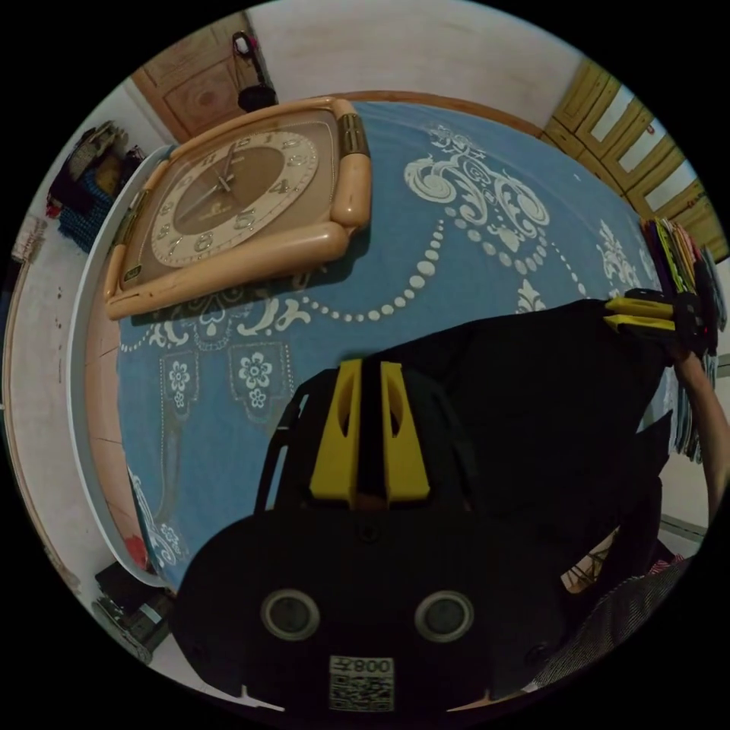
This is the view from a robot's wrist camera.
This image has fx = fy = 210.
Q: Checking: how far is pixel (x=291, y=382) from my camera right now?
A: 0.240 m.
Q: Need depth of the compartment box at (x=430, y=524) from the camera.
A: Not found.
Q: Depth to pixel (x=196, y=464), please.
A: 0.236 m.
Q: Locate a blue patterned bedspread with one point.
A: (x=426, y=228)
